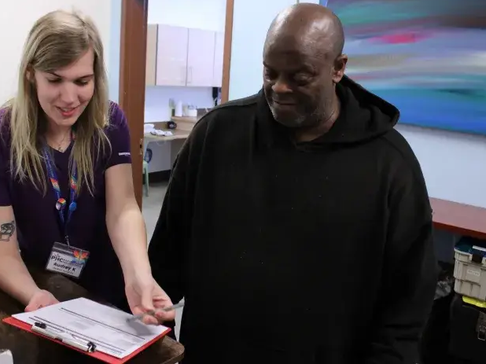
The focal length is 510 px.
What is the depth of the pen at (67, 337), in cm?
98.4
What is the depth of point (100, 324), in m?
1.051
